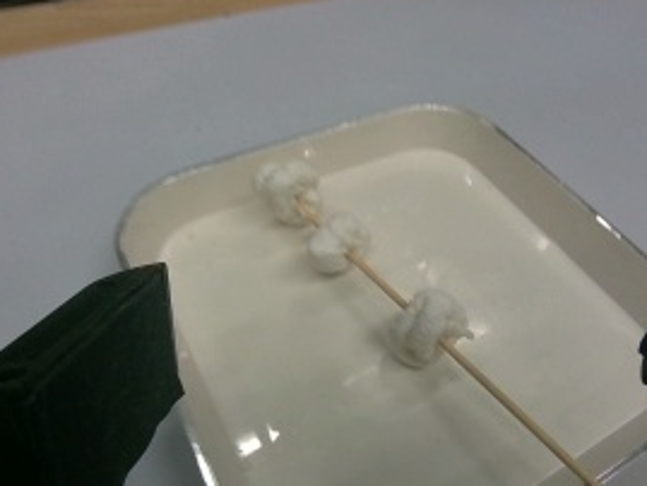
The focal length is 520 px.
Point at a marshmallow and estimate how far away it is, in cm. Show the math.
Pixel: (429, 323)
Edge pixels: (389, 349), (458, 305)
Apparent size = √((458 − 389)² + (349 − 305)²) = 82 px
Actual size ≈ 2.5 cm
Distance = focal length × actual size / apparent size = 520 × 2.5 / 82 = 15.9 cm
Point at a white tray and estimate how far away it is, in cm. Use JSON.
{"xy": [369, 460], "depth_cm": 14.0}
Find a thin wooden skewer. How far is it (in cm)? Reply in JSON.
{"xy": [354, 258], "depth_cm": 18.0}
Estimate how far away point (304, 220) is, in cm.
19.2
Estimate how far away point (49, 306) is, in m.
0.166
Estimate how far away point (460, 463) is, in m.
0.142
